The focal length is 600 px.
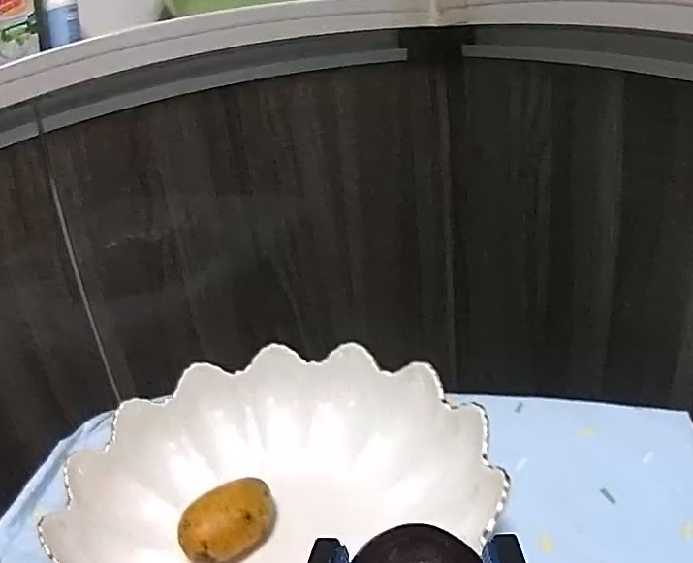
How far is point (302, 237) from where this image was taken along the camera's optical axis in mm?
661

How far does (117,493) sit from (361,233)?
415 millimetres

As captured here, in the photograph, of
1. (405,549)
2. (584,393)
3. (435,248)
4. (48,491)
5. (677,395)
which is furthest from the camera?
(435,248)

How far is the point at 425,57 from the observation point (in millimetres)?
652

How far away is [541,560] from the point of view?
12.54 inches

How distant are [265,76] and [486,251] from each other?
0.319 m

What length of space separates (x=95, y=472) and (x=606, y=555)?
0.339 m

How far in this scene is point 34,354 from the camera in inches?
22.00

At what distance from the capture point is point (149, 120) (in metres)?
0.547

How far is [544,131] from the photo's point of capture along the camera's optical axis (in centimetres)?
54.6

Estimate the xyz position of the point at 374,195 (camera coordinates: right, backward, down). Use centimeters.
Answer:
(3.1, -68.4, -10.0)

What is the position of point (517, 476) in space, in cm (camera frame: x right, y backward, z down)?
(11.9, -39.0, 13.4)

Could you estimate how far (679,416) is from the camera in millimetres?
417

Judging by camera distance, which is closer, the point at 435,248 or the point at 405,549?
the point at 405,549

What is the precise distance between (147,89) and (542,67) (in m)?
0.369

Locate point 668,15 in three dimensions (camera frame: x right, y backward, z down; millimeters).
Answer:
(222, -361, -206)

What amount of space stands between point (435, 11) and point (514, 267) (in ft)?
0.993

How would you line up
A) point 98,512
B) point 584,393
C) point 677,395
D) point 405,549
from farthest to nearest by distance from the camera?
point 584,393, point 677,395, point 98,512, point 405,549

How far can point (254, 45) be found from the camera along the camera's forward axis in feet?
1.862

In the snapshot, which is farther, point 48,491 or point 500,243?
point 500,243

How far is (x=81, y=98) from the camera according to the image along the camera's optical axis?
1.674 ft

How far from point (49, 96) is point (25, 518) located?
368 millimetres

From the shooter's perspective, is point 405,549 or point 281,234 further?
point 281,234
